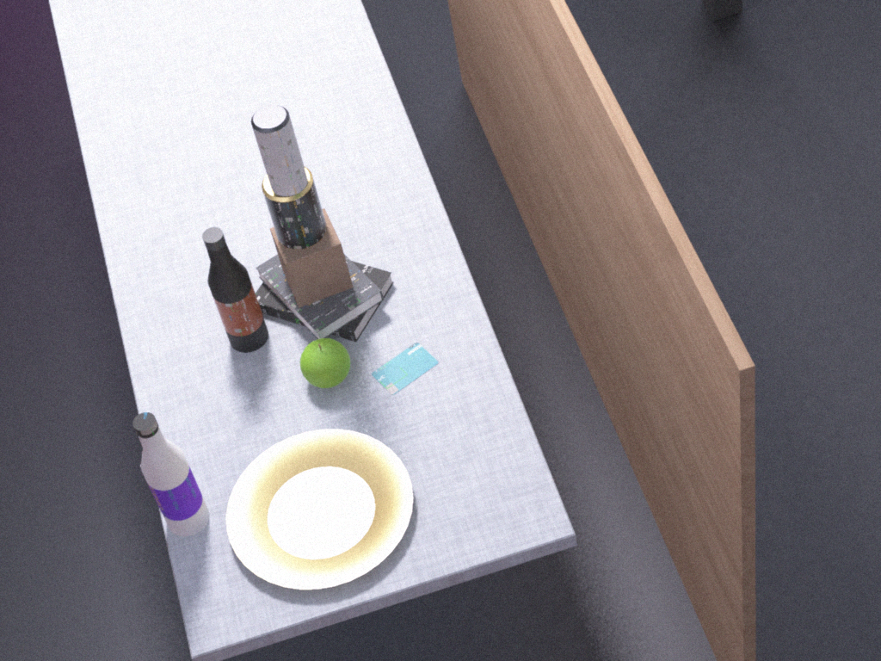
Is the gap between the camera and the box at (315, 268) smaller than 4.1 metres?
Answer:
yes
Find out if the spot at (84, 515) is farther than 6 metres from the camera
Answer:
no
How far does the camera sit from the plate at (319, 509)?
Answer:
2.44 metres
